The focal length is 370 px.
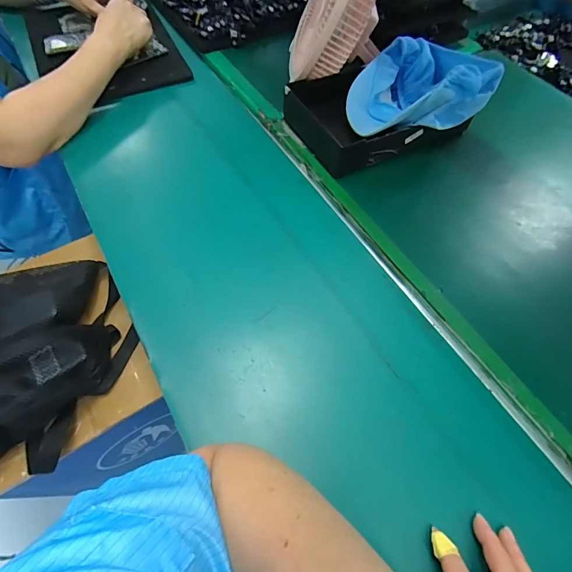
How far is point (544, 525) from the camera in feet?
1.098

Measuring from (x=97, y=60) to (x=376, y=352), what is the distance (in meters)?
0.598

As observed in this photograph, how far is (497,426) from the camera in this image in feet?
1.254

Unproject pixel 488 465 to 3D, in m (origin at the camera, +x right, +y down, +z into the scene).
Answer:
(0.200, 0.176, 0.367)

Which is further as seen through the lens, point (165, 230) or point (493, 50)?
point (493, 50)

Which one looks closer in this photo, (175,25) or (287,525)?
(287,525)

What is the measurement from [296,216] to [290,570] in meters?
0.410

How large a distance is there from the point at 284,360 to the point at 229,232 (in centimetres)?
19.4

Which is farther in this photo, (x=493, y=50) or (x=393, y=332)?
(x=493, y=50)

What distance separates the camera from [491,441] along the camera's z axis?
376 mm

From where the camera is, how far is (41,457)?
1.468ft

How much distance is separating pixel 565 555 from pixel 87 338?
0.580 metres

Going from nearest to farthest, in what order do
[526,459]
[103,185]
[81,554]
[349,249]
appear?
[81,554], [526,459], [349,249], [103,185]

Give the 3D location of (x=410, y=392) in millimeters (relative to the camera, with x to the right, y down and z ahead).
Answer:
(135, 115, 404)

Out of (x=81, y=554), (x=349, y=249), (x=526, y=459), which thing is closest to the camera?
(x=81, y=554)

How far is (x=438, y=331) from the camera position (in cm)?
43.1

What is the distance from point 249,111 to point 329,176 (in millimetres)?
196

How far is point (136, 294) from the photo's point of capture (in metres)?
0.448

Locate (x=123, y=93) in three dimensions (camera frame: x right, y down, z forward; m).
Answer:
(-0.277, -0.328, 0.635)

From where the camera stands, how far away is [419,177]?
0.541m

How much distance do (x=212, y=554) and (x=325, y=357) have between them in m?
0.233

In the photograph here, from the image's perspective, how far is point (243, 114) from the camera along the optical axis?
613 millimetres

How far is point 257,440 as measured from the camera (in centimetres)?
37.5
